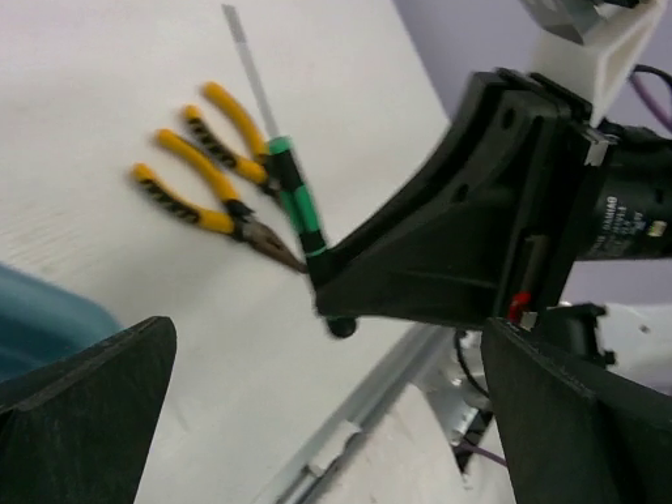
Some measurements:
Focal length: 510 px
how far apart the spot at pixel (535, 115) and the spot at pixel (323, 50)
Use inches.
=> Roughly 17.7 inches
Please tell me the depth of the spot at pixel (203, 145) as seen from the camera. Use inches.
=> Roughly 16.4 inches
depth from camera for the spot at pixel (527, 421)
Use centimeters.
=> Roughly 11.0 centimeters
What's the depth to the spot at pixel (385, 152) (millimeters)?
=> Roughly 609 millimeters
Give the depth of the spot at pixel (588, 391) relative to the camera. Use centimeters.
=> Roughly 8.6 centimeters
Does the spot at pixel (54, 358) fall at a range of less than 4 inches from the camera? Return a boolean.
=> False
